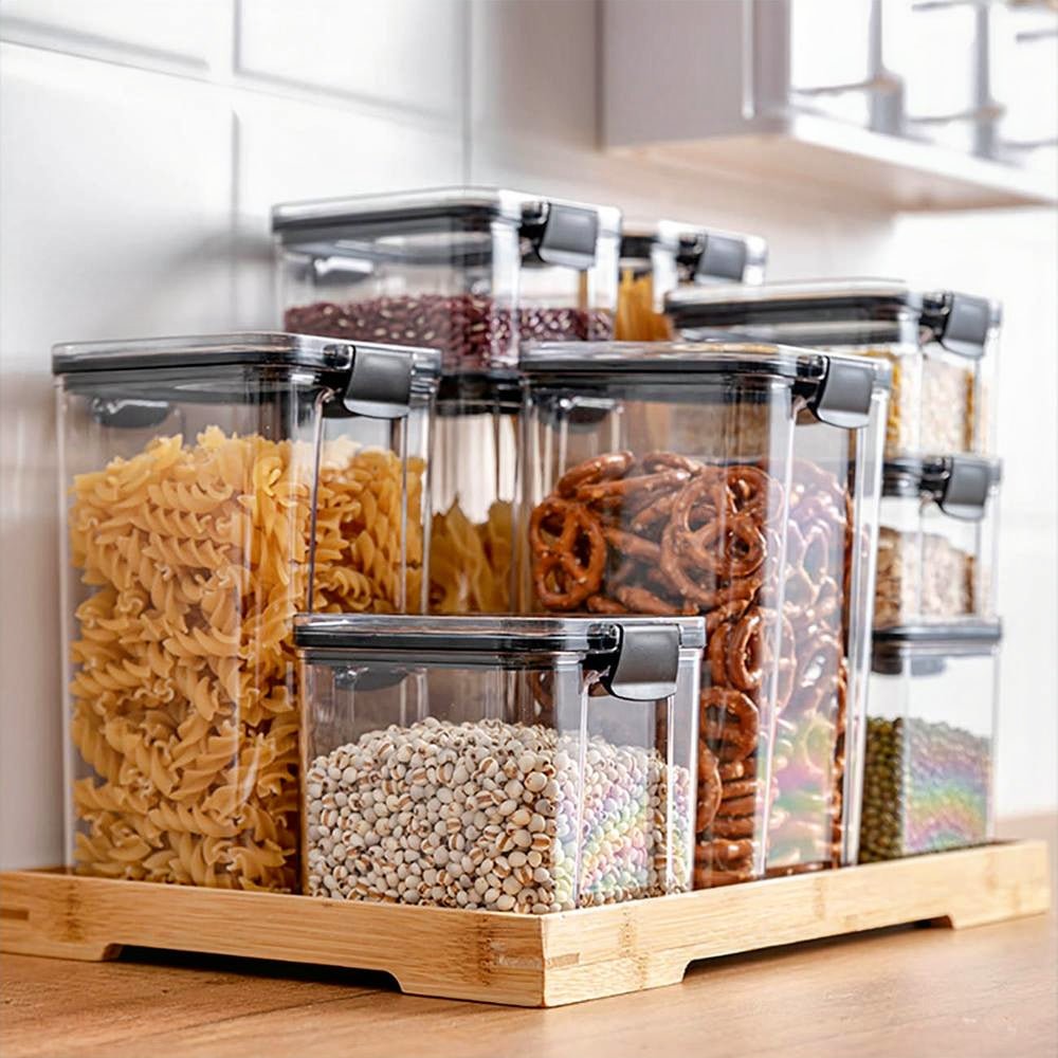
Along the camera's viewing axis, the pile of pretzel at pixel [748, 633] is 117 cm out.
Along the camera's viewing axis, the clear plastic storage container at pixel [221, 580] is 115 cm out.
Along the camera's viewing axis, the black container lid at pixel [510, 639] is 109 cm out.
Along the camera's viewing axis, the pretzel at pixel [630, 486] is 117 cm out.
